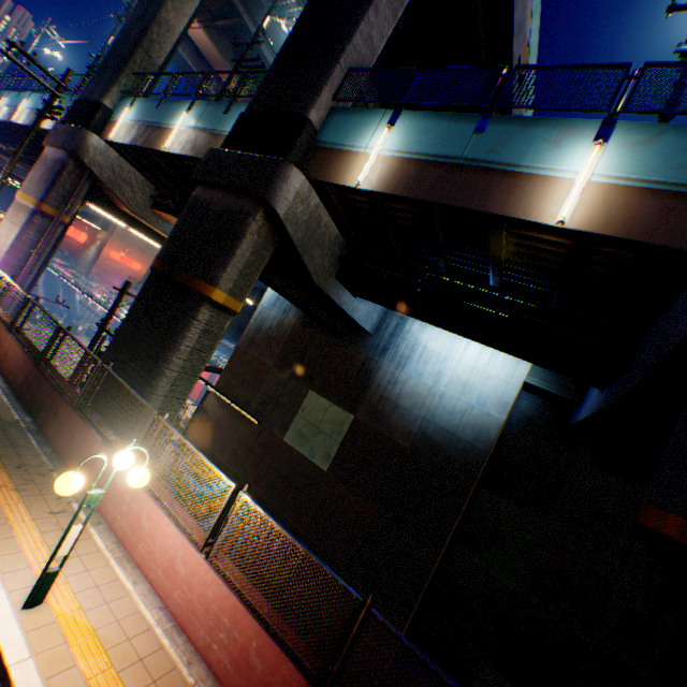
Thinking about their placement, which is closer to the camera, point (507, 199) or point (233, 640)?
point (233, 640)

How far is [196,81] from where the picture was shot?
33.7m

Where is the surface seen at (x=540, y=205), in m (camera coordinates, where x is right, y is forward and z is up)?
(4.16, 7.25, 2.91)

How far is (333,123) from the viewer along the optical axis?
1057 cm

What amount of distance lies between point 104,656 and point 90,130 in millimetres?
21618

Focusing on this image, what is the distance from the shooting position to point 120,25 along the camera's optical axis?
23.0 metres

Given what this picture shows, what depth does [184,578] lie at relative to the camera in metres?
5.54

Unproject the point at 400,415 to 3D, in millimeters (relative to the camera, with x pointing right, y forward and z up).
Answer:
(2685, 16062, -3388)

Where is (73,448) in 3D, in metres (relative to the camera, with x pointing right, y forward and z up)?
(-5.99, 7.62, -2.32)

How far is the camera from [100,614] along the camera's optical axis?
4930 millimetres

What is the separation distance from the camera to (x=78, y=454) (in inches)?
295

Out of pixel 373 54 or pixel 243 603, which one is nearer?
pixel 243 603

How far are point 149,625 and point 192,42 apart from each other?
42208 millimetres

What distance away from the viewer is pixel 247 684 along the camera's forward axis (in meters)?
4.66

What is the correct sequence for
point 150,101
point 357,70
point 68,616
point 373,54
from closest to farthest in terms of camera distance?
point 68,616 < point 357,70 < point 373,54 < point 150,101

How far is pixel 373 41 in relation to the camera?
11141 mm

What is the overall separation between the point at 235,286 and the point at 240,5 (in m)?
27.9

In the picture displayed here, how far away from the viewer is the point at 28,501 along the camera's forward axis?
617 centimetres

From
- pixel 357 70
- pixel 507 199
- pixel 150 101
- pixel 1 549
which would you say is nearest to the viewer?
pixel 1 549

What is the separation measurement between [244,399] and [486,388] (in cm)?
1317

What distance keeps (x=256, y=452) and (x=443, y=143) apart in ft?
54.5

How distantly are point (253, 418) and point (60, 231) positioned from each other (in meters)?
13.9

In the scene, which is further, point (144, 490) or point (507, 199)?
point (507, 199)
